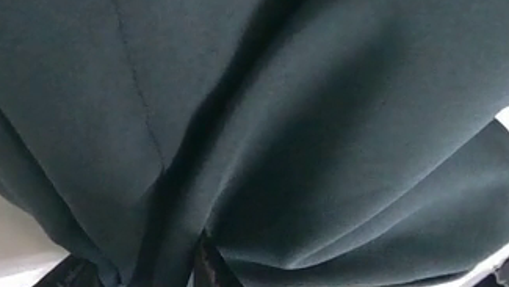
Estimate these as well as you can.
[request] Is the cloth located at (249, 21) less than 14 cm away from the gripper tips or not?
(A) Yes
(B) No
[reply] (A)
